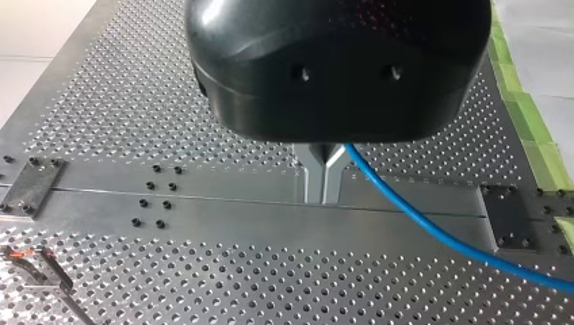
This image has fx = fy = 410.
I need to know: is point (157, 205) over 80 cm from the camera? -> No
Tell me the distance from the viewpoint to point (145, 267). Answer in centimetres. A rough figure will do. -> Approximately 48 cm
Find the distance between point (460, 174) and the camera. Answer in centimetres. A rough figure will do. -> Approximately 58 cm
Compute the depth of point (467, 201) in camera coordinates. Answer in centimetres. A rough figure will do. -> Approximately 55 cm
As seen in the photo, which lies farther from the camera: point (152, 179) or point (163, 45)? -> Point (163, 45)
